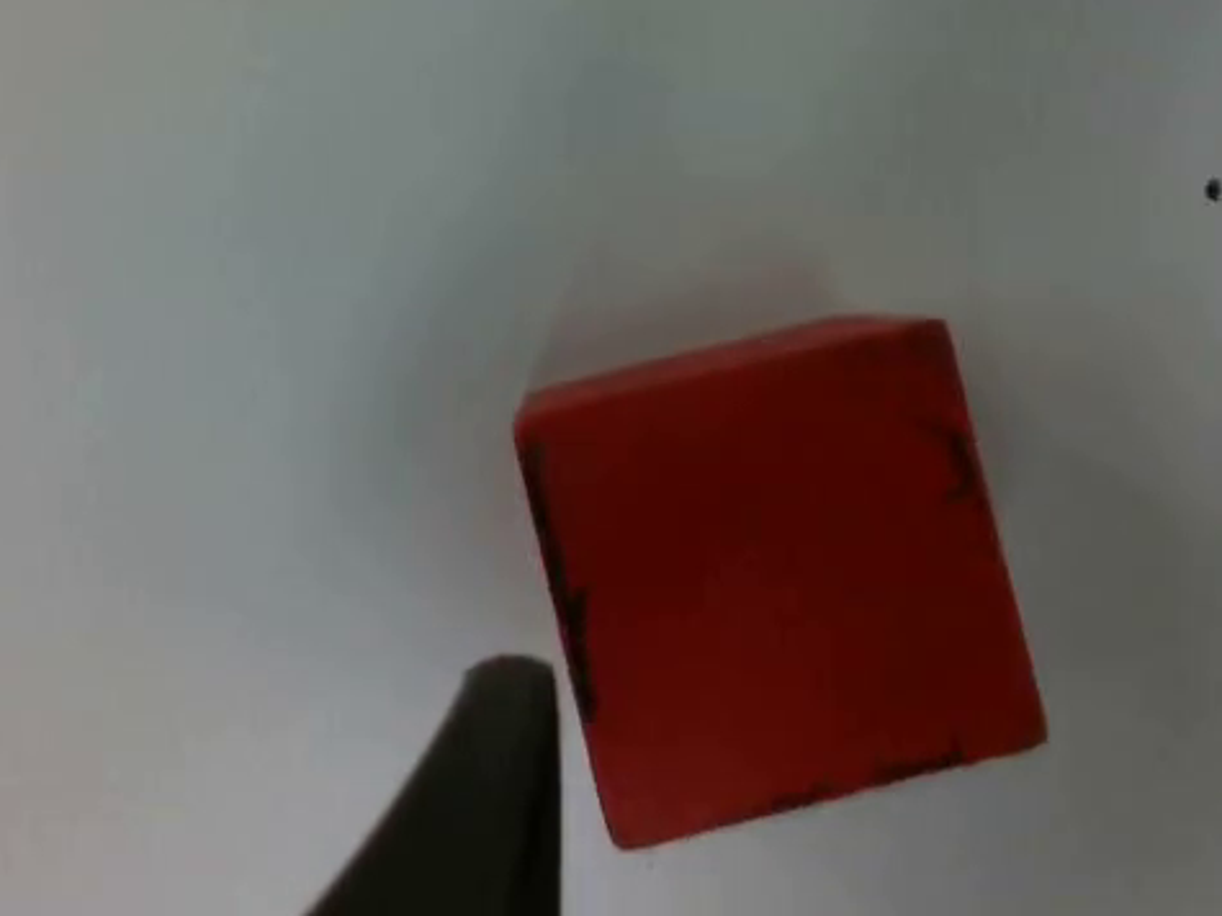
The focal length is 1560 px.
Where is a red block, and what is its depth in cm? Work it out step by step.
Location: (783, 593)
Opposite edges: (563, 625), (992, 519)
Apparent size = sqrt((992 - 563)^2 + (625 - 519)^2) = 442 px
Real size: about 4.6 cm
Depth = focal length * real size / apparent size = 1560 * 4.6 / 442 = 16.2 cm
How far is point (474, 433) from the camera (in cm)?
22.0
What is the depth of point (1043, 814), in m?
0.221
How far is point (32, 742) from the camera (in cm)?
21.8
